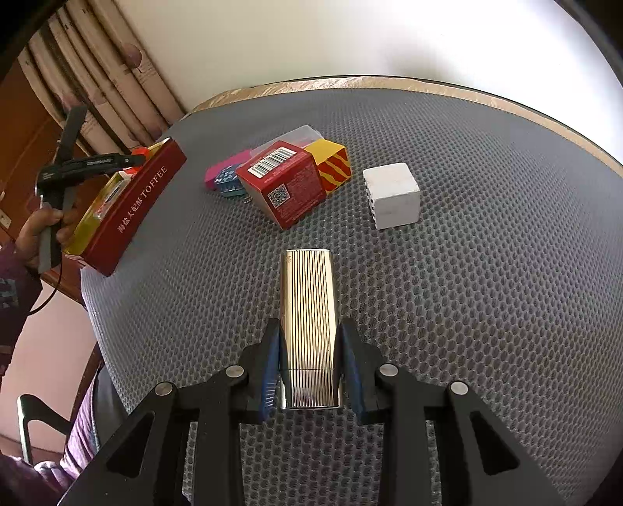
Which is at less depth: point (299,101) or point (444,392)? point (444,392)
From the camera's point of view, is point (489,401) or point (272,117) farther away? point (272,117)
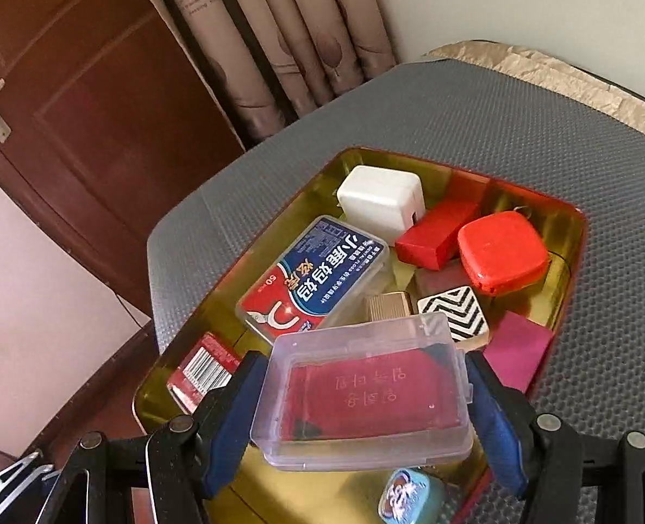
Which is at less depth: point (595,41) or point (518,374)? point (518,374)
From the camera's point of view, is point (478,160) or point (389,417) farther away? point (478,160)
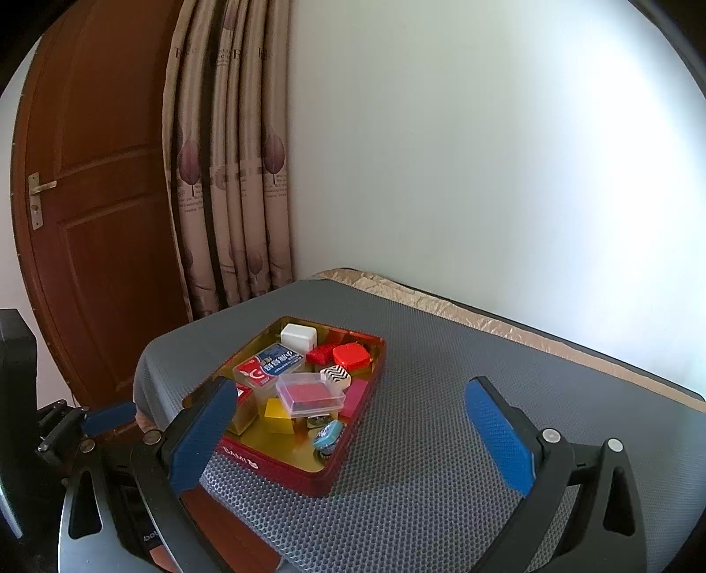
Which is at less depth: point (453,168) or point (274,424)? point (274,424)
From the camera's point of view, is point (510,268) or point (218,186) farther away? point (218,186)
